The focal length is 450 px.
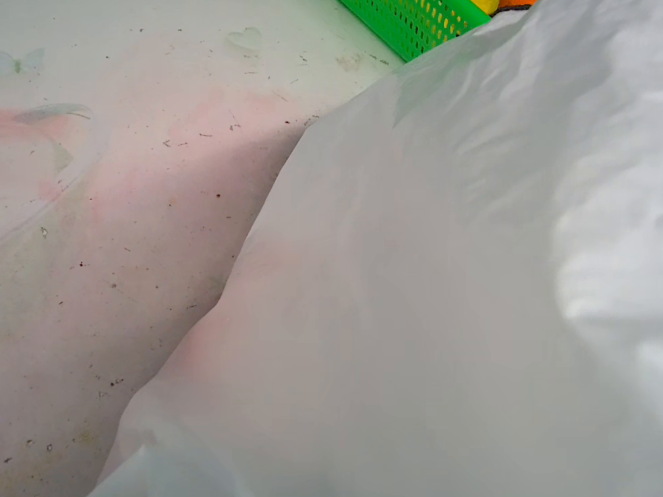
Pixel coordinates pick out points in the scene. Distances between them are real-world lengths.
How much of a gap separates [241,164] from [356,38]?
0.656 feet

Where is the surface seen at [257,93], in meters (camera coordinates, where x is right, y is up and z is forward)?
(-0.066, 0.125, 0.397)

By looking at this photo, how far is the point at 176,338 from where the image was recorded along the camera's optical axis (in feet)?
0.90

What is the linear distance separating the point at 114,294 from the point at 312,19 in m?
0.33

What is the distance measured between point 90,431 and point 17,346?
6.6 centimetres

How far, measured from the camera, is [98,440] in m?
0.24

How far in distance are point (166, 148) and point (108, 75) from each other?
0.09 meters

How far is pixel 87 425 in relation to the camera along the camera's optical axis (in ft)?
0.80

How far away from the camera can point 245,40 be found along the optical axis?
0.43 metres

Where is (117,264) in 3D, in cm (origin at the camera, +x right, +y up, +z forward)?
(-14.1, -1.1, 29.3)

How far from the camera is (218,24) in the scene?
43.6 cm

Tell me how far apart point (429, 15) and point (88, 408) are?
0.37 m

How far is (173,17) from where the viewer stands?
16.89 inches

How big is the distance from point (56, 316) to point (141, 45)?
245mm

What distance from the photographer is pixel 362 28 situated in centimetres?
47.3

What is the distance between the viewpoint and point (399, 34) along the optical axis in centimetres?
42.8

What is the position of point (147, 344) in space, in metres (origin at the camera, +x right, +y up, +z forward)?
(-0.112, -0.055, 0.271)

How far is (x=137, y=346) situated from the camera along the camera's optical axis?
0.27m
